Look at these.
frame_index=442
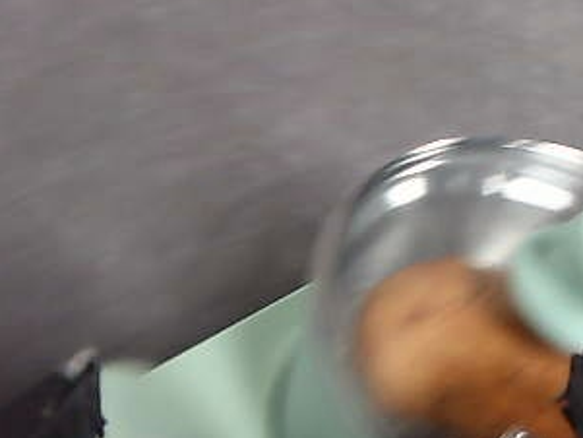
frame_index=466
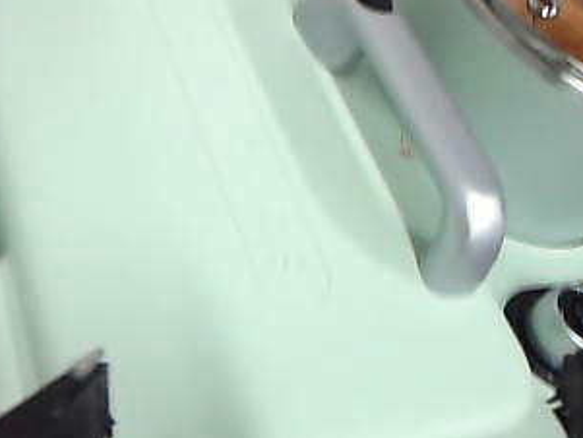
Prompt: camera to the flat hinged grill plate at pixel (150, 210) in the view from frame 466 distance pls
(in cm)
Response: around 28.2 cm

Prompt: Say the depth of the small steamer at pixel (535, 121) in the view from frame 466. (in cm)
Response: around 34.6 cm

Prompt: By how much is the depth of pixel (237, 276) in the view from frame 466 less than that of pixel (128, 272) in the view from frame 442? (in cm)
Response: 15.0 cm

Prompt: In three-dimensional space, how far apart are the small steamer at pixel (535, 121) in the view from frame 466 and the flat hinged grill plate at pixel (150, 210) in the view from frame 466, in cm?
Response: around 16.0 cm

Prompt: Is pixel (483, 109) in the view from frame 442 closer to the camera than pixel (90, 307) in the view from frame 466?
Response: no

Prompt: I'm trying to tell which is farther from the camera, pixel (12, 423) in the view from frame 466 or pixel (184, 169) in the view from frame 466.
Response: pixel (184, 169) in the view from frame 466

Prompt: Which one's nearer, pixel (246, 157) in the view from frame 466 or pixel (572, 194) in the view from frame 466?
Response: pixel (246, 157) in the view from frame 466

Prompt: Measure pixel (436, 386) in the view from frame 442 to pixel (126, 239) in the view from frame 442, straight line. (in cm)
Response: around 22.1 cm

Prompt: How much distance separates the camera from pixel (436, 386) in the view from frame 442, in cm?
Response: around 26.1 cm

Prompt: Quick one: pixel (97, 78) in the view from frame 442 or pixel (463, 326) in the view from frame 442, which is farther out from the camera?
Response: pixel (97, 78) in the view from frame 442

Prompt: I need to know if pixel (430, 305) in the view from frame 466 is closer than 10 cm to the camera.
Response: no

